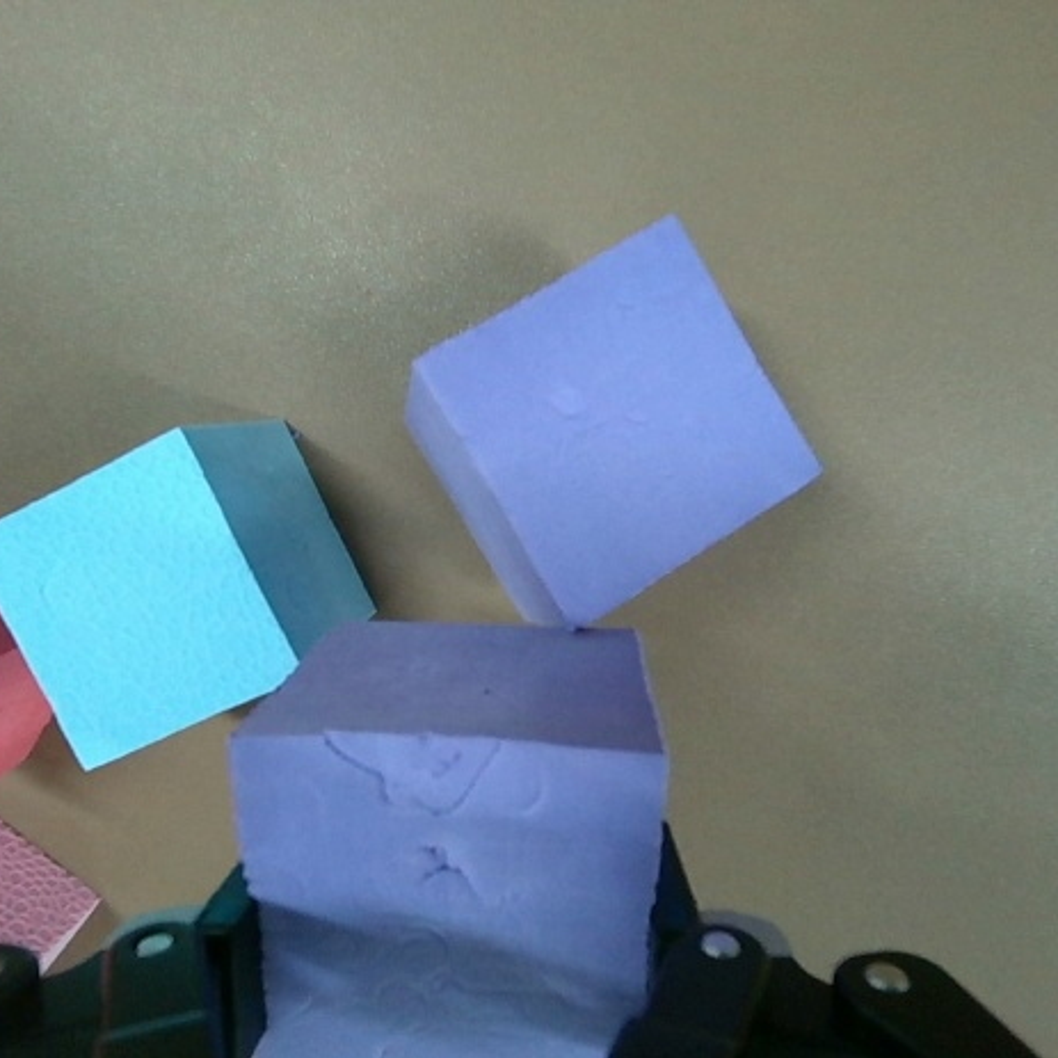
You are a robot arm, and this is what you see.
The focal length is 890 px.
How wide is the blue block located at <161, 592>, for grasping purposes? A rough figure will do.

80 millimetres

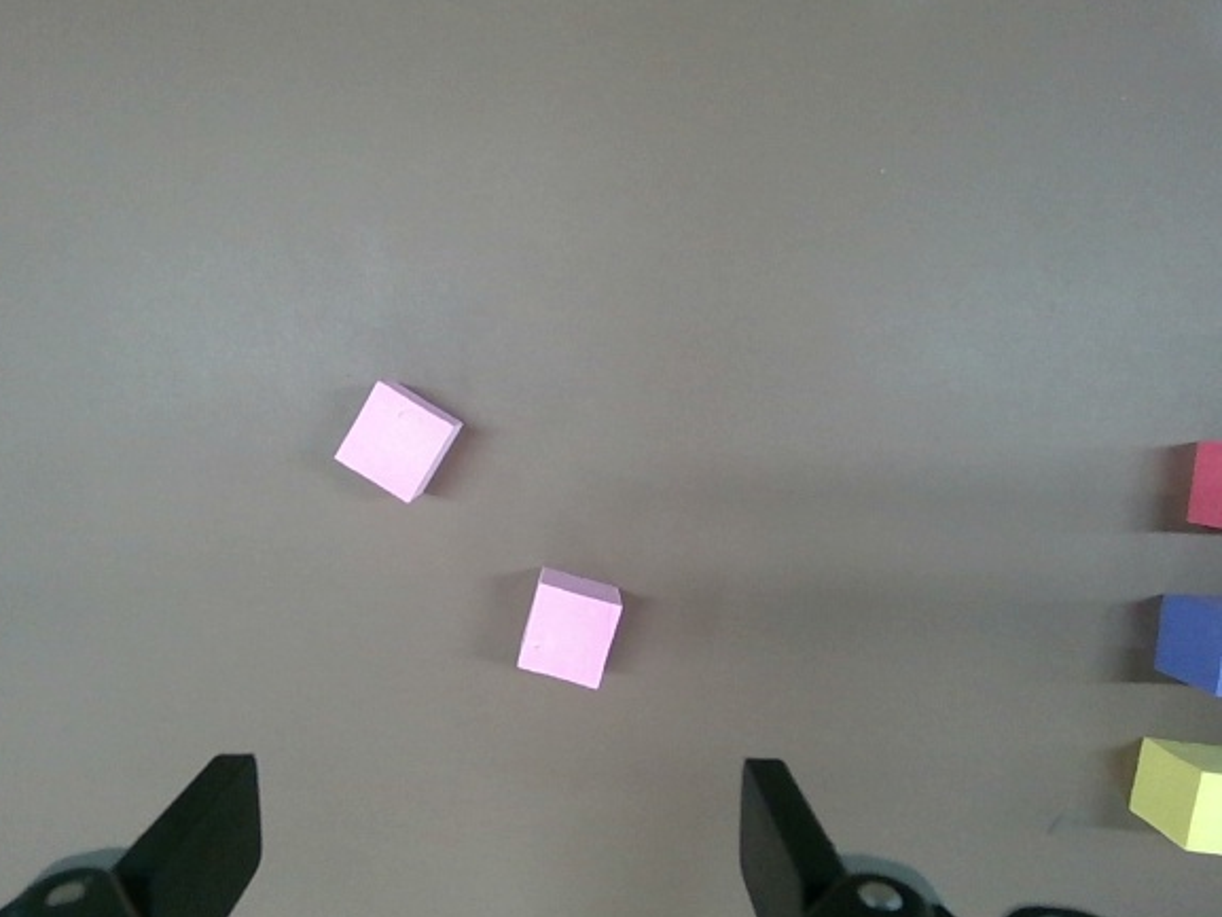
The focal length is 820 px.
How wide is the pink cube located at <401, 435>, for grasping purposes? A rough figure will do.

62 millimetres

